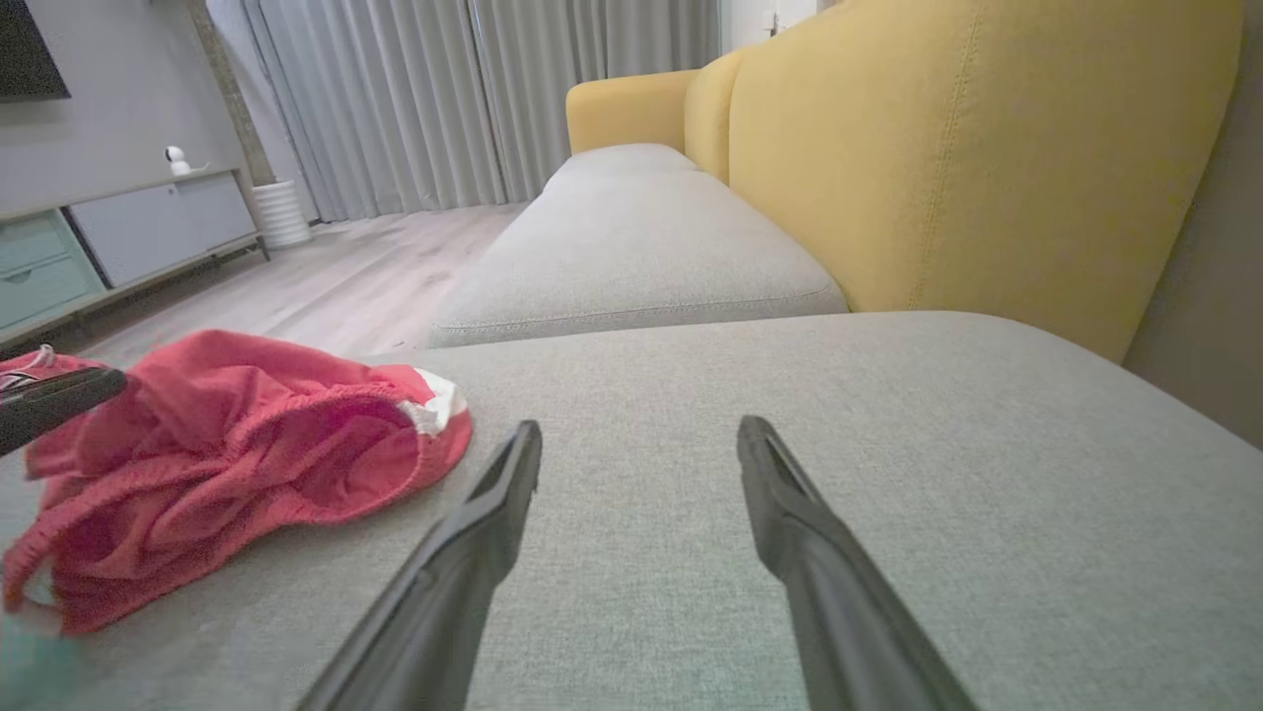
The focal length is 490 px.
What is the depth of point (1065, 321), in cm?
52.2
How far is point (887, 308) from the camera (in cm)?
57.0
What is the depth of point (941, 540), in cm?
20.2
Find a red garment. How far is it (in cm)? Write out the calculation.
Location: (260, 435)
Edges: (167, 347), (249, 541)
Apparent span = √((249 - 167)² + (541 - 347)²) = 211 px
True span ≈ 9.5 cm
Depth = focal length · true span / apparent span = 490 · 9.5 / 211 = 22.1 cm
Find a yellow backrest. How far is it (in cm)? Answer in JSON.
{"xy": [971, 136], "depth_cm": 44.5}
